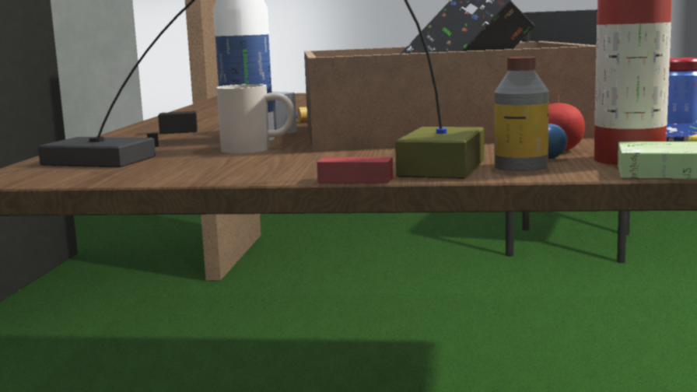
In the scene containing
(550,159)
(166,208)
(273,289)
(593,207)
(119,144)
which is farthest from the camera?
(273,289)

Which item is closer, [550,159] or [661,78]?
[661,78]

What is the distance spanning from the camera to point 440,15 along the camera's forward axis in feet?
4.122

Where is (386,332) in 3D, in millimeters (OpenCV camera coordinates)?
(104, 377, 2313)

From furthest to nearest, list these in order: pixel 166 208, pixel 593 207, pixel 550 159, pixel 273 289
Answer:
pixel 273 289, pixel 550 159, pixel 166 208, pixel 593 207

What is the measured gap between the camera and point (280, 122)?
1248 millimetres

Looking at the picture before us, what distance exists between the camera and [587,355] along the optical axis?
2.105m

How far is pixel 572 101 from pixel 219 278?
1.921 metres

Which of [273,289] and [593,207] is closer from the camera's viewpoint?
[593,207]

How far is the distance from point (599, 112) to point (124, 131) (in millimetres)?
792

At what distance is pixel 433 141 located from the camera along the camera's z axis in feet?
2.851

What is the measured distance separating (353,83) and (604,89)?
1.043 feet

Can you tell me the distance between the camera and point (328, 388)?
6.480ft

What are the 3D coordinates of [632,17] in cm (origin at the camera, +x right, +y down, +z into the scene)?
(29.5, -18.6, 87.3)

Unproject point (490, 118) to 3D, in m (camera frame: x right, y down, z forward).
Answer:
(0.185, -0.101, 1.093)

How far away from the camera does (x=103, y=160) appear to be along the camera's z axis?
3.359 feet

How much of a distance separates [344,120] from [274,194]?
0.794 ft

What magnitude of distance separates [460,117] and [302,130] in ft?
0.993

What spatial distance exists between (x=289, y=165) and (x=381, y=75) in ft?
0.597

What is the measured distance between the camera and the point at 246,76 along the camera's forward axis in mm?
1167

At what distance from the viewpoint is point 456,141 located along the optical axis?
0.861m

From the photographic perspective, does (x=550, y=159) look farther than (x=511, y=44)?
No

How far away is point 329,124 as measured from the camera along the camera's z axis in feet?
3.541
